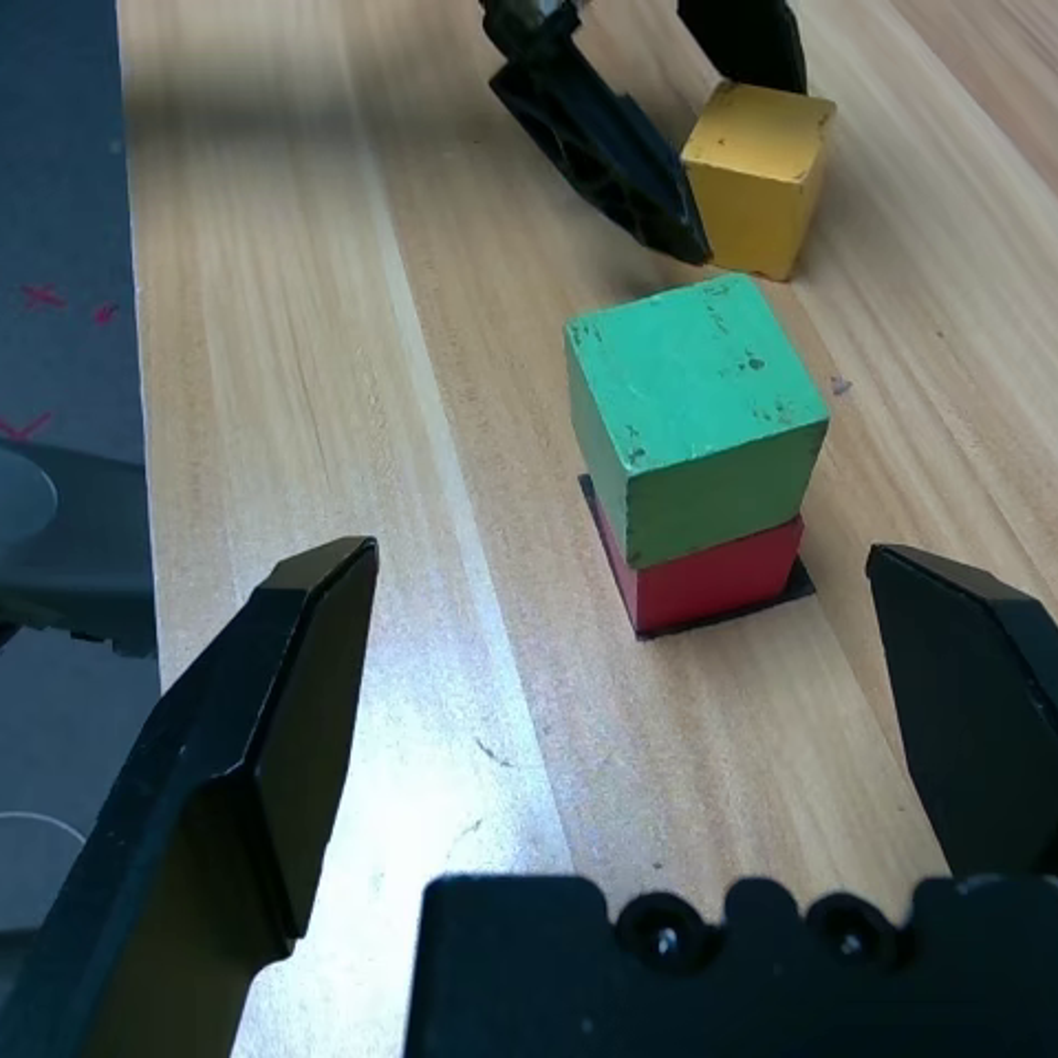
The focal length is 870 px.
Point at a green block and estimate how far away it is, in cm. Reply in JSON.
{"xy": [697, 402], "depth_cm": 16.4}
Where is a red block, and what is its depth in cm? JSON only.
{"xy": [735, 574], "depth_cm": 20.4}
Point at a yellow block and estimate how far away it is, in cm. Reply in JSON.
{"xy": [754, 153], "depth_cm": 25.3}
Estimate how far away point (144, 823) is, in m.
0.072
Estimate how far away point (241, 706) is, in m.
0.084
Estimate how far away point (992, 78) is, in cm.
32.1
